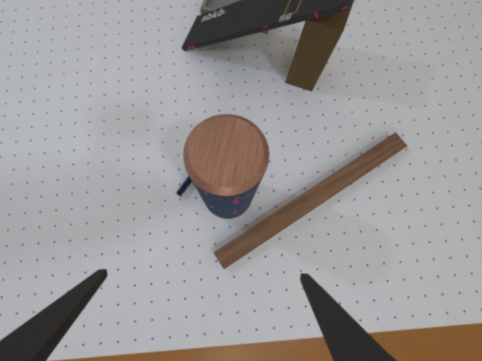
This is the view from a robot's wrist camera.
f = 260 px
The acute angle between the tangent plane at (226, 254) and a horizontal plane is 0 deg.
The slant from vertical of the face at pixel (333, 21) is 90 deg.
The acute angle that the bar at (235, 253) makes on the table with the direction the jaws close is 34 deg.
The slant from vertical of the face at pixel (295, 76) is 0 deg.
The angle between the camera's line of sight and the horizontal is 75 deg.
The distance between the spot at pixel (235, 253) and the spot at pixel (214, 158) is 13.8 cm.
